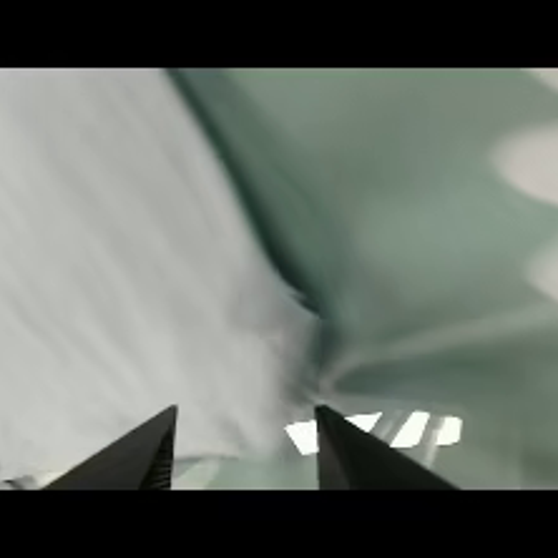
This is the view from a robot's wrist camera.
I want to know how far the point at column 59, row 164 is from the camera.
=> 199 millimeters
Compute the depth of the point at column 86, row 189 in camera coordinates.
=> 198 millimeters
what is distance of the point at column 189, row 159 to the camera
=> 164 millimeters
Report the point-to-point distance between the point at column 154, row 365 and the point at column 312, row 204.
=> 115 millimeters
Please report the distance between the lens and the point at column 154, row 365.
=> 231 millimeters
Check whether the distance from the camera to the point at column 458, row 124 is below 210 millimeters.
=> Yes
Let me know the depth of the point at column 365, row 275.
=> 150 millimeters
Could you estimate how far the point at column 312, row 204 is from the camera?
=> 149 millimeters
